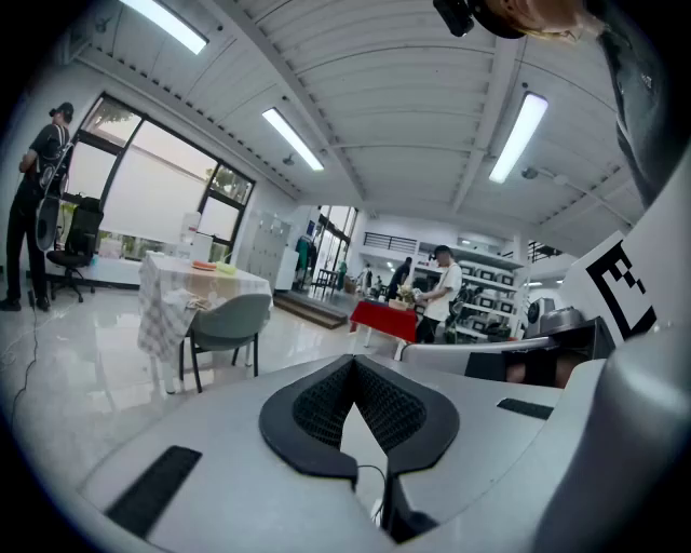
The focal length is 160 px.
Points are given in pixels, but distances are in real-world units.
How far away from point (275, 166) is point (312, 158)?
5.147 ft

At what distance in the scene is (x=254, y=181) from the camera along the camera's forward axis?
3148 millimetres

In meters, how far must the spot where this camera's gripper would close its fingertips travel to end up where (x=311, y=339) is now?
2.317

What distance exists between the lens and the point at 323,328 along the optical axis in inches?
107.57

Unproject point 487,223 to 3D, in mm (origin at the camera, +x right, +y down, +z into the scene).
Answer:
(2660, -992, 2483)

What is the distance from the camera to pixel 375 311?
164.5 cm

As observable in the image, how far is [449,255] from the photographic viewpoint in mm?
2051

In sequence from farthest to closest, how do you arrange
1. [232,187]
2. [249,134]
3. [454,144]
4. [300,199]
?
[300,199], [232,187], [249,134], [454,144]

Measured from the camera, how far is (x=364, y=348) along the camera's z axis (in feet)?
7.543

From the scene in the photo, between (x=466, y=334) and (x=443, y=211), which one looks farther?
(x=443, y=211)

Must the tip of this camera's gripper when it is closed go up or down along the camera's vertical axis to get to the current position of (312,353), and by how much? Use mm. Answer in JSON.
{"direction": "down", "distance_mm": 895}

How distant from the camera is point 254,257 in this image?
2.919 m

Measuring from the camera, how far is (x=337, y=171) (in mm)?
2808

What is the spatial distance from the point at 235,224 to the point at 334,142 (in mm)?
2652

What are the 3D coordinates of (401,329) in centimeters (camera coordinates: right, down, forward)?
(51.2, 53.3, 149.1)

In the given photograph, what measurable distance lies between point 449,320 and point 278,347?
231.8 cm

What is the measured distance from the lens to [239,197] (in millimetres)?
2976

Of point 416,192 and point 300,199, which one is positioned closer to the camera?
point 416,192

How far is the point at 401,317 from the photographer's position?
60.96 inches

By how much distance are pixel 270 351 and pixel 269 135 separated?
318.4cm

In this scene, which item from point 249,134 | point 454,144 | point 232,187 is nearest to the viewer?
point 454,144

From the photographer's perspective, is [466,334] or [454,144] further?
[466,334]

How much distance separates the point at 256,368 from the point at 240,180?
3.682m

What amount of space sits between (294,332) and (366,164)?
2.928m

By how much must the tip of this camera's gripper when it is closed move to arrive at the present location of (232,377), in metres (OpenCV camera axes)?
(-0.903, 0.745, 0.880)

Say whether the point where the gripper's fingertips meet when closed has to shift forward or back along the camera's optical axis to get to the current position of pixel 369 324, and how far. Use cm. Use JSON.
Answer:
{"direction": "forward", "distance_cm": 149.4}

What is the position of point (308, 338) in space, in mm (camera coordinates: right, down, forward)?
(-566, 911, 2208)
